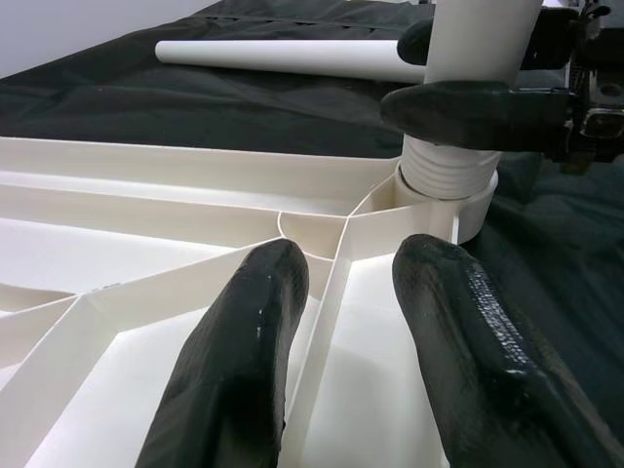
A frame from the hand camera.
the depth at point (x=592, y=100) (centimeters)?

Maybe 13.0 centimeters.

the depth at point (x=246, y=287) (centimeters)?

Maybe 7.1 centimeters.

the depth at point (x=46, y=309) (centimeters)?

Maybe 17.3 centimeters.

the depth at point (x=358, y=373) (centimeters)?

Maybe 15.4 centimeters.

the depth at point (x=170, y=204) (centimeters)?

Maybe 21.7 centimeters.

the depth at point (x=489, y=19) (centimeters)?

Maybe 13.8 centimeters.

